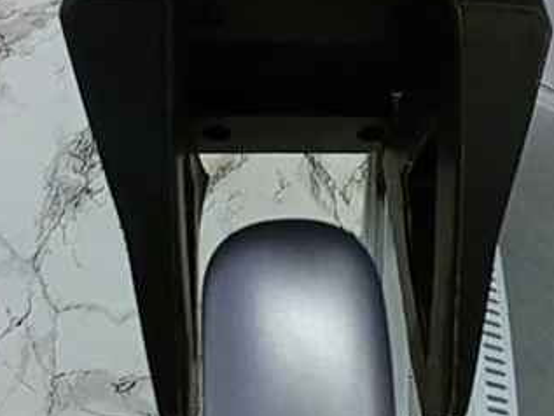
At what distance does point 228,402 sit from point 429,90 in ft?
0.248

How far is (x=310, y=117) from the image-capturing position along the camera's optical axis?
0.143 m

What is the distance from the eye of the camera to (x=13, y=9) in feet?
1.576

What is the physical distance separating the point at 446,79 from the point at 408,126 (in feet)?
0.102

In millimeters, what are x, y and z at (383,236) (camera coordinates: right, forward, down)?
(80, 441, 22)

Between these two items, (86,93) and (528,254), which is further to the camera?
(528,254)

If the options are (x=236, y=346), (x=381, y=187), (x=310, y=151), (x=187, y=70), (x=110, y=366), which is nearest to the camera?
(x=236, y=346)

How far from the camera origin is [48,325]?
1.019 ft

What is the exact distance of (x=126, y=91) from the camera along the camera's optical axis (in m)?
0.096

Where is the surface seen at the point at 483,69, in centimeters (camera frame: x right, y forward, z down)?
(3.6, 9.7, -2.4)

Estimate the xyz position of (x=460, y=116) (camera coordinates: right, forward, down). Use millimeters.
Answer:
(32, 98, -16)

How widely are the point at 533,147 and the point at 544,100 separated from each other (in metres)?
0.124

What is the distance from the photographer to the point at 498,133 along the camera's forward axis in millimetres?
98

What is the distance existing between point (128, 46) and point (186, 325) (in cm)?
4.9

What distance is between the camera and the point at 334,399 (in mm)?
71

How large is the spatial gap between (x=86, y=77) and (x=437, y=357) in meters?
0.079

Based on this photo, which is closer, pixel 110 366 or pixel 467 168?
pixel 467 168

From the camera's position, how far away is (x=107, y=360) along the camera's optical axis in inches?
12.19

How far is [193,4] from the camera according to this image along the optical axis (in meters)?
0.105

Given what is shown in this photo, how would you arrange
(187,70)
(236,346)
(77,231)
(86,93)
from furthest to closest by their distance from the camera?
(77,231) > (187,70) > (86,93) > (236,346)

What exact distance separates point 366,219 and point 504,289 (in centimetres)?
12.8

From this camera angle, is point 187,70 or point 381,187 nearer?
point 187,70

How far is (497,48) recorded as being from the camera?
0.097 metres
